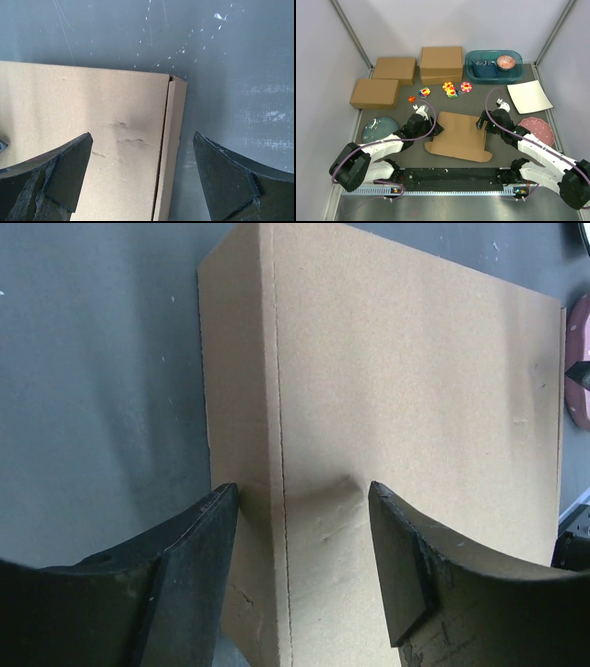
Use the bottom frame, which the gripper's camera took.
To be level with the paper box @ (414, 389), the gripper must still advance 5 centimetres.
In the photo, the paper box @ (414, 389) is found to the right of the gripper.
